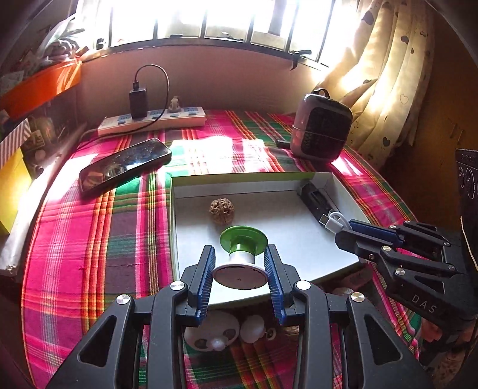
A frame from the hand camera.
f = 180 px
<question>need distance the phone at pixel (125, 163) to the open white box at pixel (298, 239)
In cm, please. Return JSON.</question>
<answer>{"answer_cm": 27.4}</answer>
<question>need distance the small heater at pixel (323, 128) to the green-and-white spool-shaped holder at pixel (243, 254)
In cm, please. Return JSON.</question>
<answer>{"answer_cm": 29.4}</answer>
<question>need distance the walnut at pixel (222, 210) to the black battery charger at pixel (316, 200)
In cm, please. Return JSON.</question>
<answer>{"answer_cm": 13.1}</answer>
<question>need distance the power strip at pixel (152, 119) to the small white bulb at pixel (252, 327)
In cm, please. Return JSON.</question>
<answer>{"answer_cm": 40.4}</answer>
<question>What's the actual width across the walnut in cm? Return JSON.</question>
<answer>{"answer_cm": 2.7}</answer>
<question>The green-and-white spool-shaped holder — depth in cm? Return JSON.</question>
<answer>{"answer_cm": 10.7}</answer>
<question>quick check: the open white box or the phone closer to cam? Return JSON.</question>
<answer>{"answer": "open white box"}</answer>
<question>Of the two, the black battery charger and the small heater, which is closest to the camera? Return JSON.</question>
<answer>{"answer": "black battery charger"}</answer>
